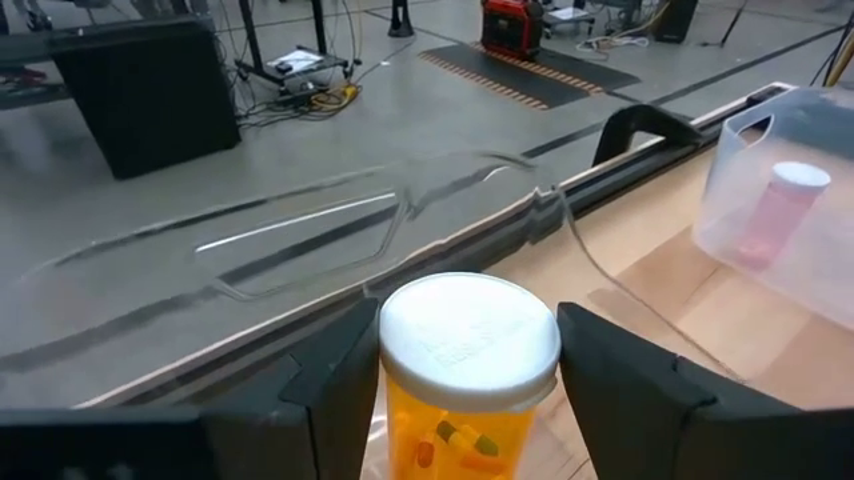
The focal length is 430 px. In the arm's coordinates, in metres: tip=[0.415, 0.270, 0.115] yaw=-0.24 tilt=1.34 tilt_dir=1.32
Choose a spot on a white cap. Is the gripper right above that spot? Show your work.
White cap: pixel (466, 374)
Going straight down, the gripper lands at: (470, 319)
Error right in the image ≈ -0.003 m
Error up in the image ≈ -0.021 m
Image right, in the arm's axes = (cos(yaw), sin(yaw)) = (cos(-0.24), sin(-0.24)) = (0.971, -0.238)
Image up, in the arm's axes = (-sin(yaw), cos(yaw)) = (0.238, 0.971)
Move = error right × image right + error up × image up = -0.003 × (0.971, -0.238) + (-0.021) × (0.238, 0.971) = (-0.008, -0.020) m
Goal = tip + move = (0.415, 0.270) + (-0.008, -0.020) = (0.407, 0.250) m
Length of the move = √((-0.008)² + (-0.020)²) = 0.022 m
Lined up (within 0.02 m)? 0.022 ≥ 0.02, so no
